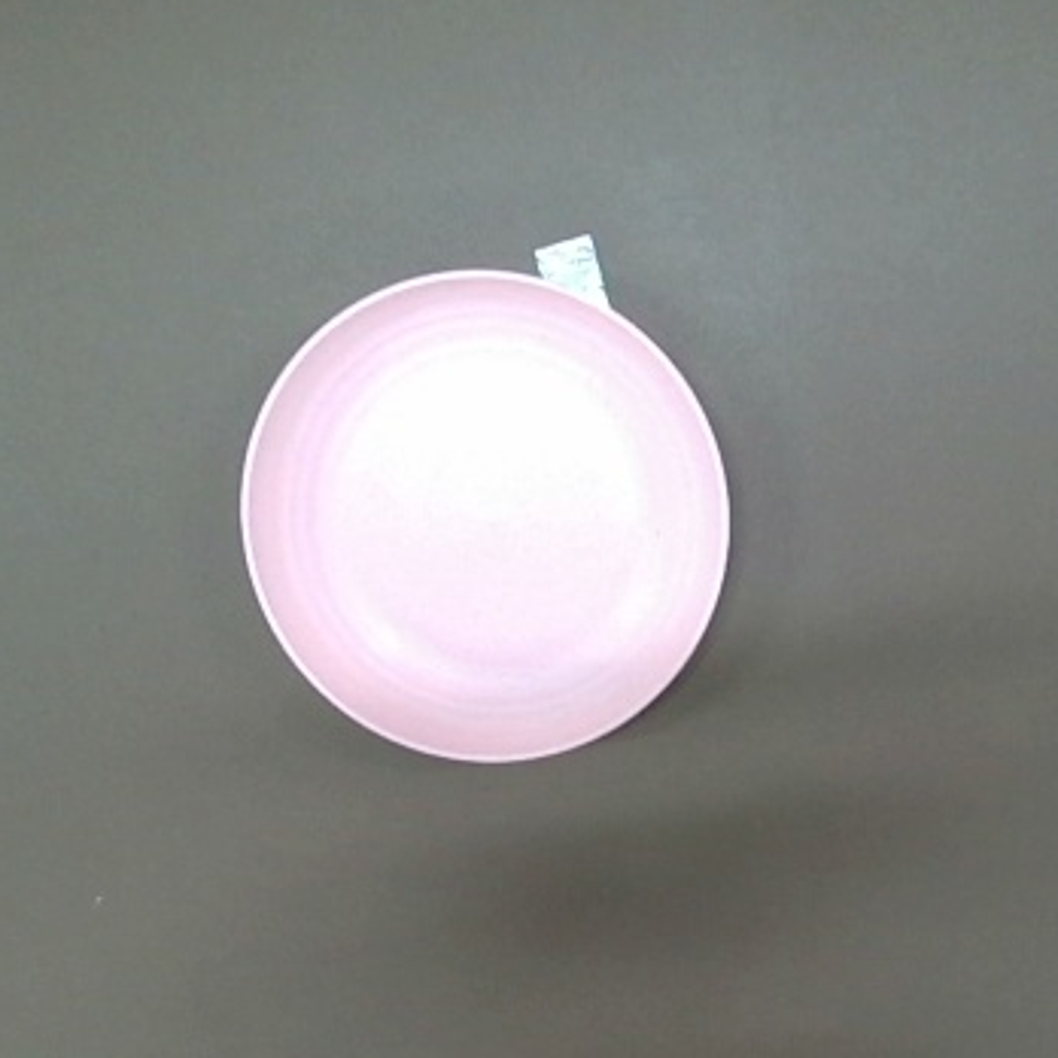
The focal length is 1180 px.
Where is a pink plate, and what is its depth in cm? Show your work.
Pixel: (487, 494)
Endpoints: (486, 272), (486, 758)
Apparent size = 758 - 272 = 486 px
Real size ≈ 19.7 cm
Depth = focal length · real size / apparent size = 1180 · 19.7 / 486 = 47.8 cm
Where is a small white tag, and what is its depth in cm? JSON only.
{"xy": [570, 266], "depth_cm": 47.9}
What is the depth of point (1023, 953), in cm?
54.7
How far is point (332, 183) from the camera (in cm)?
47.0
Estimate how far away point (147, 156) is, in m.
0.47
